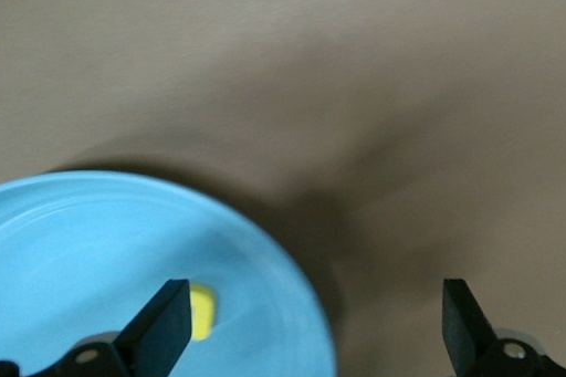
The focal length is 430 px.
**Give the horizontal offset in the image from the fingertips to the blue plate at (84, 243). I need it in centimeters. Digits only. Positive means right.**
-10.6

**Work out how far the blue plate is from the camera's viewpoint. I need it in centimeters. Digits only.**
18.9

